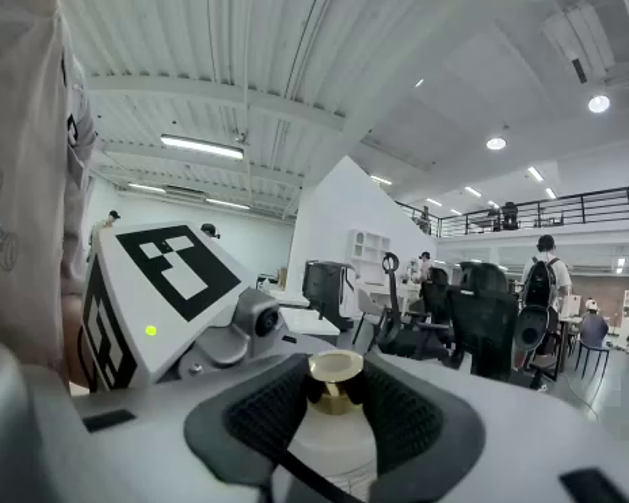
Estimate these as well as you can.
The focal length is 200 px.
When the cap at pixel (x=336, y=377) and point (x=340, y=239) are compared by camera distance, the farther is point (x=340, y=239).
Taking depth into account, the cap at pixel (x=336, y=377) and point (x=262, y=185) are 478 centimetres apart.
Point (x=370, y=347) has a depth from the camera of 215 centimetres.
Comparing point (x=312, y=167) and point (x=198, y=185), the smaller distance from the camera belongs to point (x=312, y=167).
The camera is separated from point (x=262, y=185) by 446 centimetres.
